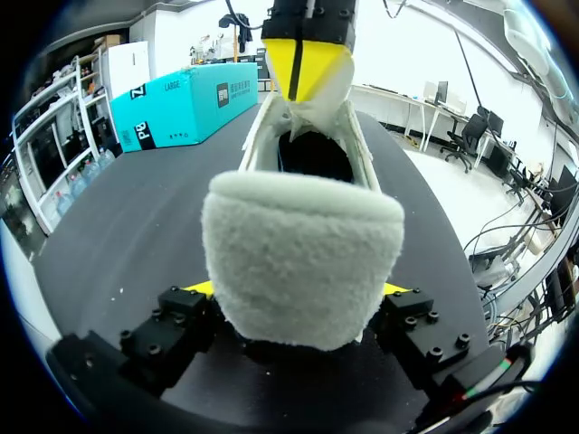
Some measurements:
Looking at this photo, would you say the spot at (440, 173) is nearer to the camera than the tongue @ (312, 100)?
nope
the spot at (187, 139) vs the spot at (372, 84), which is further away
Between the spot at (187, 139) and the spot at (372, 84), the object deeper in the scene is the spot at (372, 84).
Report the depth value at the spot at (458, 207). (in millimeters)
From the viewpoint of this photo, the spot at (458, 207) is 1404mm away.
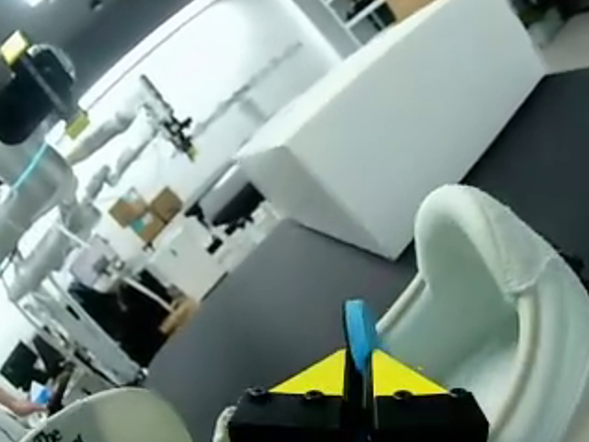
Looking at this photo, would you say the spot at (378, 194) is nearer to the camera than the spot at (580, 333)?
nope
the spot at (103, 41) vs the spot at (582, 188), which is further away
Between the spot at (103, 41) and the spot at (582, 188), the object deeper in the scene is the spot at (103, 41).
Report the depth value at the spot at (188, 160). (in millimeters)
From the viewpoint of this photo, the spot at (188, 160) is 4384mm away.
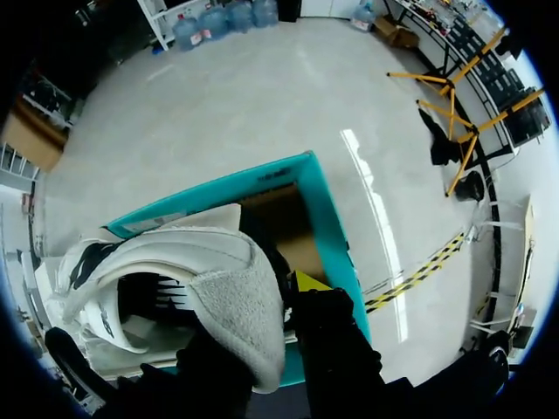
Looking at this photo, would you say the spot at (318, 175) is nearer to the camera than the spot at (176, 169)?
yep
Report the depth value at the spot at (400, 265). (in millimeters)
From the viewpoint of this photo, the spot at (400, 265) is 1086mm away.
